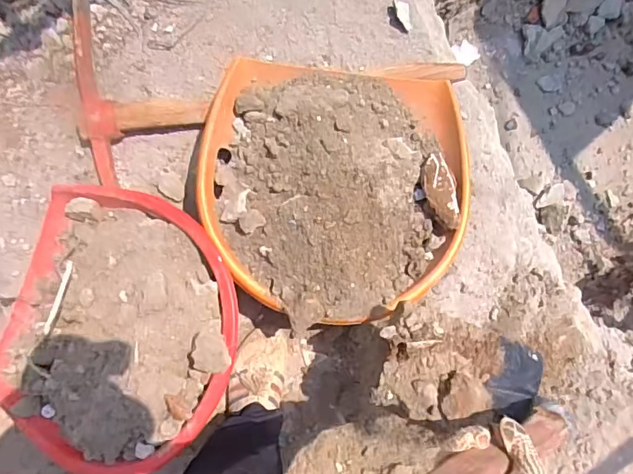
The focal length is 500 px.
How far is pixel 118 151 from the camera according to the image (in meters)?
0.951

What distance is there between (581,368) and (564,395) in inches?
2.86

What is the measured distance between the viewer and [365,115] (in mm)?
851

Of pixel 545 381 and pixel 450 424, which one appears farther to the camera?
pixel 545 381

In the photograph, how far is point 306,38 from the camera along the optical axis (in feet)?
3.086

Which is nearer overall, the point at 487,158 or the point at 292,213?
the point at 292,213

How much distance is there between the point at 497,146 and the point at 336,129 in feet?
1.203

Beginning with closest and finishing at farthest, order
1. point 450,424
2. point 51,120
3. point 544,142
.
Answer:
point 450,424 → point 51,120 → point 544,142

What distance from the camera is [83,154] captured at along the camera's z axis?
95.1 centimetres

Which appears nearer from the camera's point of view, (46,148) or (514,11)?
(46,148)

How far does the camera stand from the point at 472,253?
0.960 metres

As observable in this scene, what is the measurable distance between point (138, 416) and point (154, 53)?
2.141 ft

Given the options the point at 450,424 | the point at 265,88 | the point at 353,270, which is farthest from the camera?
the point at 265,88

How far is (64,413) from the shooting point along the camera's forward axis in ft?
2.847

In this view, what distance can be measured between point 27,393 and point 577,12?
2001 millimetres

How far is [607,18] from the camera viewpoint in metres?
1.767

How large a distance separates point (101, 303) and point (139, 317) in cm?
9.7

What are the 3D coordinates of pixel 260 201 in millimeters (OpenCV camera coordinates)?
(-88, -57, 807)

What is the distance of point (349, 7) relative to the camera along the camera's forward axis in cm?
94.3

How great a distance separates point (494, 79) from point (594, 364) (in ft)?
3.557

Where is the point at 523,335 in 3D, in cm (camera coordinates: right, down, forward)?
(45.1, 21.5, 106.8)

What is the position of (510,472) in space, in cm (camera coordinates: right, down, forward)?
(18.5, 22.4, 46.7)

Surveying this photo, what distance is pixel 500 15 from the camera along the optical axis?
174.9 centimetres
